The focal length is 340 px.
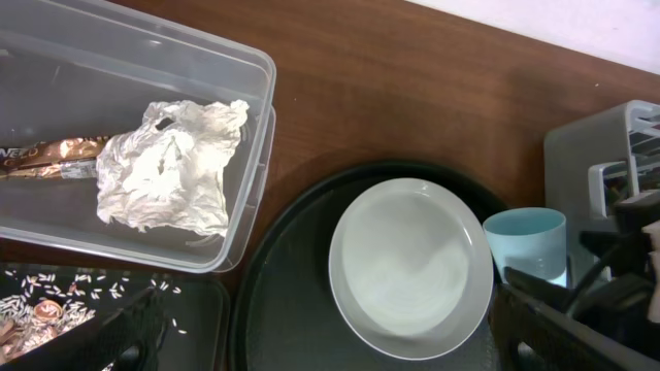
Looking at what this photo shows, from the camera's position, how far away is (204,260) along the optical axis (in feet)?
1.052

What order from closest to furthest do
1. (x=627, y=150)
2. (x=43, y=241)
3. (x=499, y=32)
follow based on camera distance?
(x=43, y=241), (x=627, y=150), (x=499, y=32)

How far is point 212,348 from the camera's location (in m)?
0.312

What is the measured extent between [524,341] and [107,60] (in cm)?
41.6

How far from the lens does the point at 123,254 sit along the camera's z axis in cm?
29.8

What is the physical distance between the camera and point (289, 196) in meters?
0.365

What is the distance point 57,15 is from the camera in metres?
0.286

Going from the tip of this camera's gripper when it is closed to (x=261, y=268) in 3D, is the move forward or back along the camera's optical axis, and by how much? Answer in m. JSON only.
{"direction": "forward", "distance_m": 0.240}

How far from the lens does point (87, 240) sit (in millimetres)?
304

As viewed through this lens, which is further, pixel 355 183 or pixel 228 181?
pixel 355 183

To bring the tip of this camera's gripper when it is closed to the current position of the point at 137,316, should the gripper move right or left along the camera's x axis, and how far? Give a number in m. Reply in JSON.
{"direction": "left", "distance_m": 0.046}

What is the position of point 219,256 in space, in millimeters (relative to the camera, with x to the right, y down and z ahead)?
(-106, 66, 316)

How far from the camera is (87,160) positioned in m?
0.301

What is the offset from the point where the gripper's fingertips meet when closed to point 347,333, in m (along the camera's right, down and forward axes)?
(0.017, 0.118, 0.248)

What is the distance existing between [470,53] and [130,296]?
1.655 ft

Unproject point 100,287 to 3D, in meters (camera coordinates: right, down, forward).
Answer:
(-0.210, 0.092, 0.302)

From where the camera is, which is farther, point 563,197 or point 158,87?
point 563,197

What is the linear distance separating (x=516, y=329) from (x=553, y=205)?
0.416 meters

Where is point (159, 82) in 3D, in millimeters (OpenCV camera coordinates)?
(-183, -110, 354)

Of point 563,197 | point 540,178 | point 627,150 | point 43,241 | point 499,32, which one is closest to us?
point 43,241

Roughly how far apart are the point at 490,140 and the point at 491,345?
251 mm

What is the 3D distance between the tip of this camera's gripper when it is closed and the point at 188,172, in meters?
0.254

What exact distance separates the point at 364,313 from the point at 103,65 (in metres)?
0.375

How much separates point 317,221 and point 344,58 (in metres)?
0.209

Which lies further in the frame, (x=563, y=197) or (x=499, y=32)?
(x=499, y=32)

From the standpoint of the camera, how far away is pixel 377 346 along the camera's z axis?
333 millimetres

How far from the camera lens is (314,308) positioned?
34.1 centimetres
